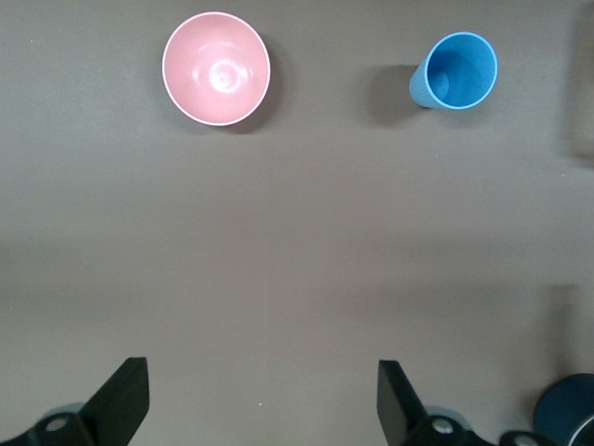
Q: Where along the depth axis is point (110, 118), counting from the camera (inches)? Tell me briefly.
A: Along the camera's viewing axis, point (110, 118) is 21.5 inches out.
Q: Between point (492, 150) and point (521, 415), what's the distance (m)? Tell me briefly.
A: The vector from point (492, 150) to point (521, 415) has a length of 0.432 meters.
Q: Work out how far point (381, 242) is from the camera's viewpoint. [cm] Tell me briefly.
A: The distance between the lens and point (381, 242) is 58.1 centimeters.
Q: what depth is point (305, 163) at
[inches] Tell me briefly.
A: Point (305, 163) sits 22.1 inches from the camera.
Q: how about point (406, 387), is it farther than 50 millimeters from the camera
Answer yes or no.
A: yes
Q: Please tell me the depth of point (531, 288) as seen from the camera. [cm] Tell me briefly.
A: From where the picture was taken, point (531, 288) is about 59.5 centimeters away.
